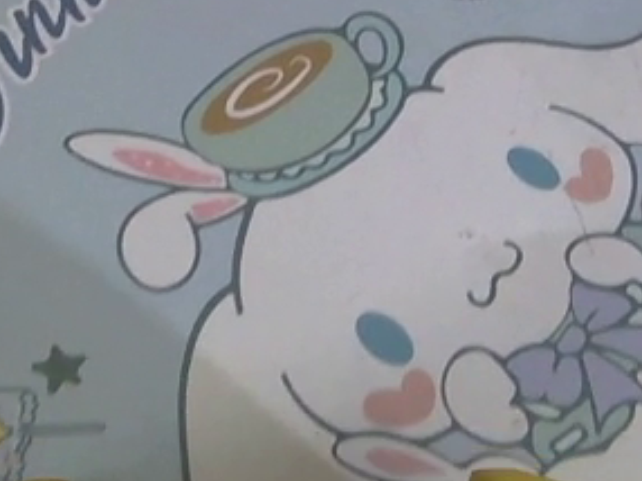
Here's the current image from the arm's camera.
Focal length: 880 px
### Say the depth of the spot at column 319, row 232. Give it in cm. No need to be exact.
Roughly 12 centimeters from the viewpoint.

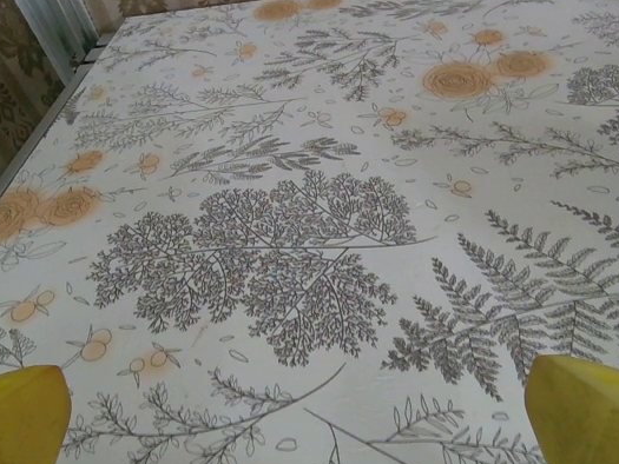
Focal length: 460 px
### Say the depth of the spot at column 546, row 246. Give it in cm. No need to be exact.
Roughly 20 centimeters from the viewpoint.

